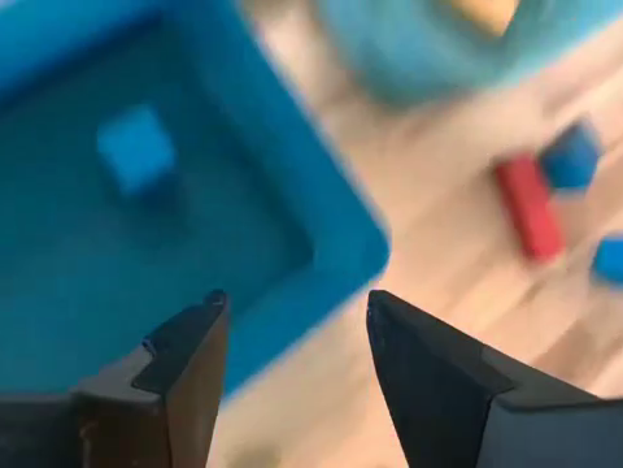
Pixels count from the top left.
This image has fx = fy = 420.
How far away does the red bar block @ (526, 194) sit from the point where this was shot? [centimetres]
Maybe 28.2 centimetres.
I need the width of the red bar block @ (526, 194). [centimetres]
Maybe 2.7 centimetres.
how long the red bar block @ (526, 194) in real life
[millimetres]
About 72 millimetres, I think.
